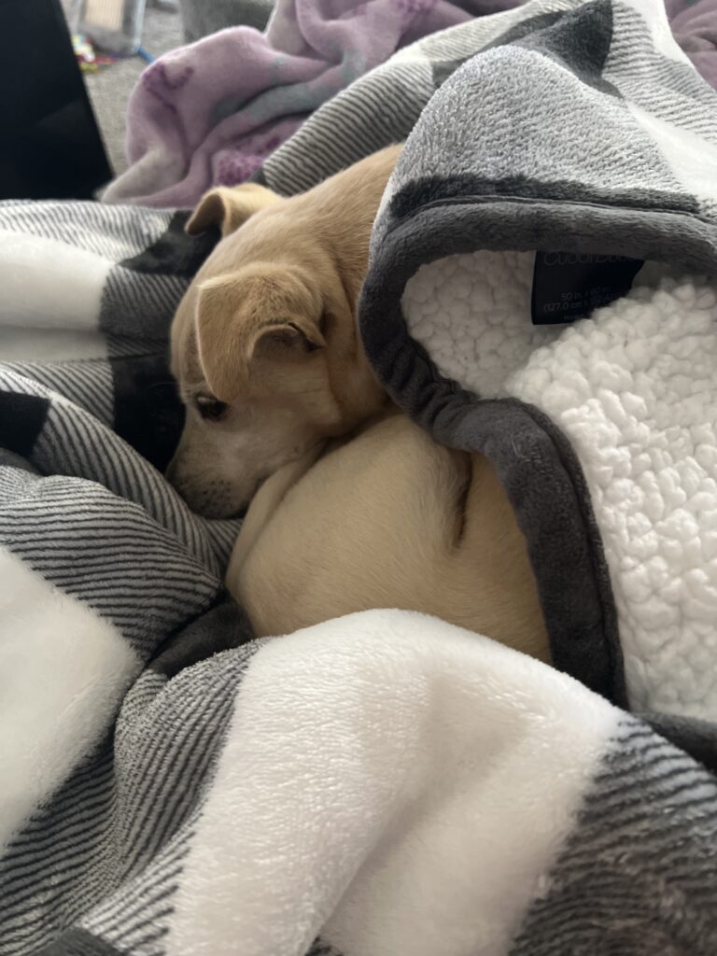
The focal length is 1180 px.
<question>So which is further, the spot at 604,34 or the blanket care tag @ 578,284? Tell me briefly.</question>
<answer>Looks like the spot at 604,34.</answer>
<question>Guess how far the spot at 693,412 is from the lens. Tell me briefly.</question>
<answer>I'd estimate 42.2 centimetres.</answer>
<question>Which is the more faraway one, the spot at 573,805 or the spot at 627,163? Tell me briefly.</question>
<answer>The spot at 627,163 is deeper.</answer>
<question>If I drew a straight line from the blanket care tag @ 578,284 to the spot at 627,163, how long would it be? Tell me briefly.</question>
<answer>Straight line: 4.9 centimetres.</answer>
